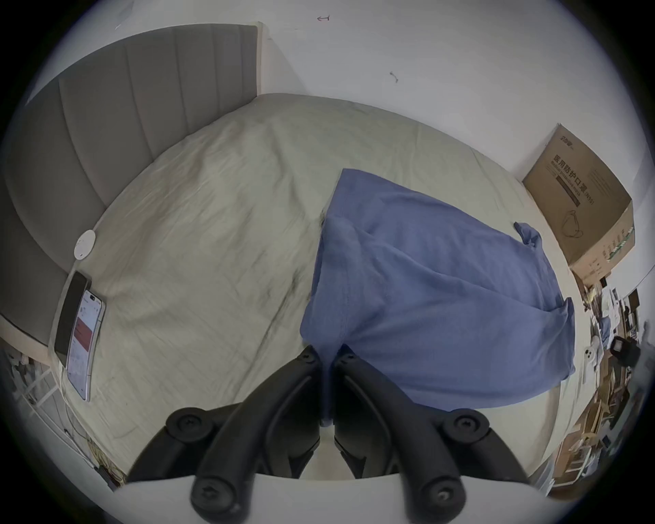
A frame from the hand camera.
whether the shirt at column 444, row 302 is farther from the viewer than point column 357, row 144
Nope.
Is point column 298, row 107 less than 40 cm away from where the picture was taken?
Nope.
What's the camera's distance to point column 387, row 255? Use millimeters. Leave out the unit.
216
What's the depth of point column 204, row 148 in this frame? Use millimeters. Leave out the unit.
317
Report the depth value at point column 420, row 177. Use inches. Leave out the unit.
13.6
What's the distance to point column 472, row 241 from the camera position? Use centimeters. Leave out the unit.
26.3
